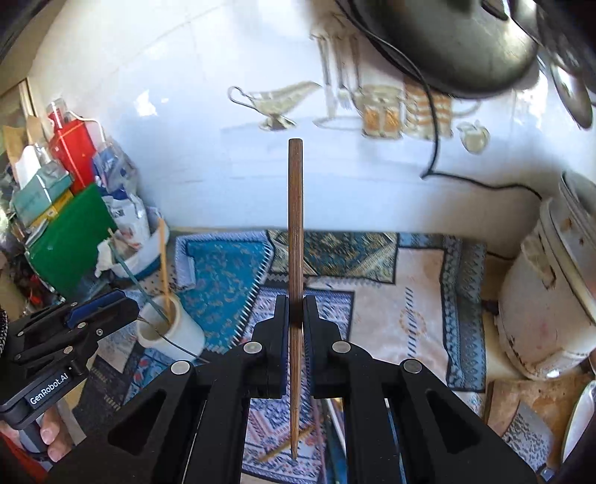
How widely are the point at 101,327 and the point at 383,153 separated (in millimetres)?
360

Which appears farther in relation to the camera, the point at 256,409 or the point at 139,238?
the point at 139,238

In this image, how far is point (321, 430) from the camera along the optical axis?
23.6 centimetres

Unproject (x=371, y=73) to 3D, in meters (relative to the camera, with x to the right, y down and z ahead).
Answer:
(0.097, -0.209, 0.209)

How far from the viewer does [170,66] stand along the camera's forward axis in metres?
0.244

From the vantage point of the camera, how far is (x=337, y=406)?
25.3 cm

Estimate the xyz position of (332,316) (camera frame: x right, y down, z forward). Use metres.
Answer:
(0.068, 0.116, 0.363)

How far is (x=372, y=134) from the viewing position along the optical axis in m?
0.270

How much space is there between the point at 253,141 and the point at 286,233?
181mm

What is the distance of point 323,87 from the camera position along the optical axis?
24.1 centimetres

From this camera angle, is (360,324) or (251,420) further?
(360,324)

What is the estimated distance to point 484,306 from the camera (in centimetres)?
28.0

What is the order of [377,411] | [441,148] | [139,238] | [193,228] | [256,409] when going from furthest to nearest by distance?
[193,228] > [139,238] > [256,409] > [441,148] > [377,411]

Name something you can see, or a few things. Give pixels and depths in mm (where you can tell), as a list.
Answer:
- patterned mats (402,297): 361 mm
- brown wooden chopstick (295,231): 114 mm
- white rice cooker (540,297)
- green board (70,238)

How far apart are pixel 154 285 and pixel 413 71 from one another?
1.938 ft

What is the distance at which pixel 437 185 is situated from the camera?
0.943 ft

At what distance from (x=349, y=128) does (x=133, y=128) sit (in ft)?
1.387

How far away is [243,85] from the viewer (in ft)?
0.855
